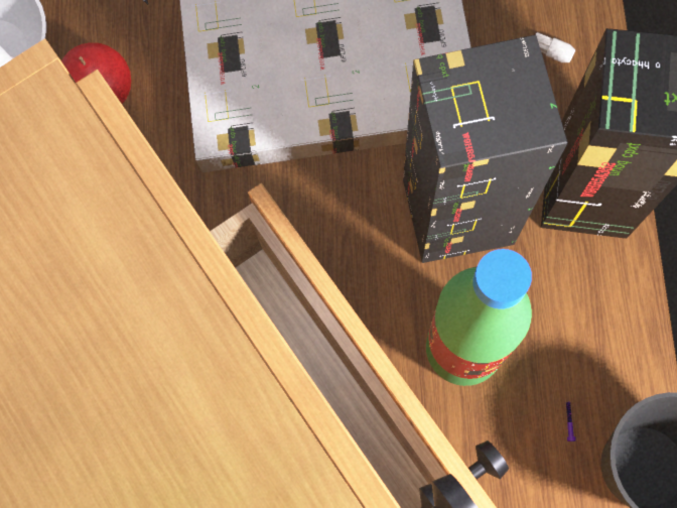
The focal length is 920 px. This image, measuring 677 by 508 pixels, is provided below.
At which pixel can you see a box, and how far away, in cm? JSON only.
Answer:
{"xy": [633, 131], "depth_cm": 55.5}

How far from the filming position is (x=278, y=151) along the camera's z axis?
2.473 ft

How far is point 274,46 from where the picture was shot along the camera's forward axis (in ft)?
2.53

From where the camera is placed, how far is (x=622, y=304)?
731 millimetres

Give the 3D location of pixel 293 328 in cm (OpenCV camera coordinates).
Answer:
(-3.5, 5.8, 72.1)

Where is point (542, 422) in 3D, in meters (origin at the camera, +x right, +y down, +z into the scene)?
(0.156, 0.130, 0.708)

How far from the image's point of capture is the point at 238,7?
78.3 centimetres

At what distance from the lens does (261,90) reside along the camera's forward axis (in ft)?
2.50

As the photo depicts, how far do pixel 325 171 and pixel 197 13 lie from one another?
0.578 feet

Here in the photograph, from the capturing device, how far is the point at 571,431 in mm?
701

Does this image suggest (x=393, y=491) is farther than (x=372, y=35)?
No

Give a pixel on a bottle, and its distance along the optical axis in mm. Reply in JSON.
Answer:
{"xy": [481, 319], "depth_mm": 548}

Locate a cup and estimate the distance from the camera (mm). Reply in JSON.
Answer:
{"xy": [676, 456], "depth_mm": 694}

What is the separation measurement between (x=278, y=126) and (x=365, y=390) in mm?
229

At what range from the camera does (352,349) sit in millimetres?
631

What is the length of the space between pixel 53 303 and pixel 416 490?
39.4cm

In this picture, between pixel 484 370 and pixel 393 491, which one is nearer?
pixel 484 370

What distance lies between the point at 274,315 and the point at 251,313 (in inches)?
13.74

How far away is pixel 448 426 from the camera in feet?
2.33
